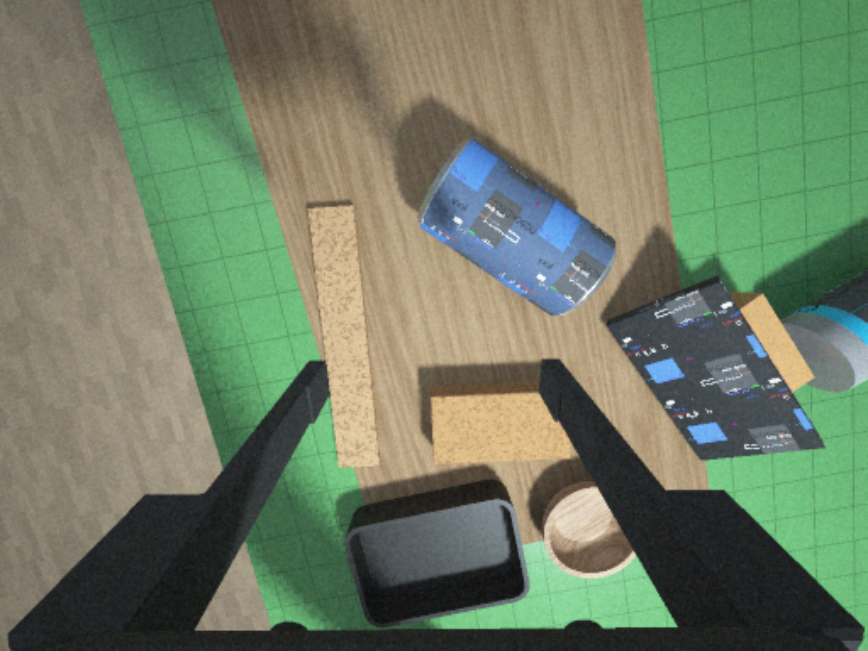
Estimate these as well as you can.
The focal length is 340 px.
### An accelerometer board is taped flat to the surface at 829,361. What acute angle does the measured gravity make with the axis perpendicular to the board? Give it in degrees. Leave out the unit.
90

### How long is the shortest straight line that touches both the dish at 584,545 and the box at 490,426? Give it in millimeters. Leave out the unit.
31

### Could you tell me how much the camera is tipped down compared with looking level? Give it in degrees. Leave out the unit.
81

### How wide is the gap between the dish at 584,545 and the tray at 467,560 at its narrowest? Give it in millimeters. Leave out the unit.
19

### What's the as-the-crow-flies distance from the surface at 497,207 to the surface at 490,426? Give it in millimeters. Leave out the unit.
161

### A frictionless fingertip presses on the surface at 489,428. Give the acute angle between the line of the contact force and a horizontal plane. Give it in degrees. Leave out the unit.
90

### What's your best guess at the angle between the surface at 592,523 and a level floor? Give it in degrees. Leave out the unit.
0

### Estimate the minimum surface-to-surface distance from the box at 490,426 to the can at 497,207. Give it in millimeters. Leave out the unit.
59

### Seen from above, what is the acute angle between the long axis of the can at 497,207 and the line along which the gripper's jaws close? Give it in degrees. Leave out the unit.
34

